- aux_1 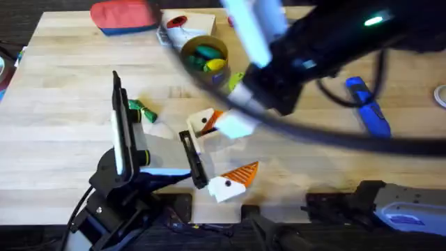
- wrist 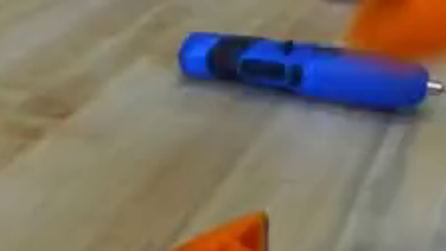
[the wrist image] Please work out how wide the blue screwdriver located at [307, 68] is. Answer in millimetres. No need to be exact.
Approximately 43 mm.

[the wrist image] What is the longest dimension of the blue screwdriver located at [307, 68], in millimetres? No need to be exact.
Approximately 208 mm.

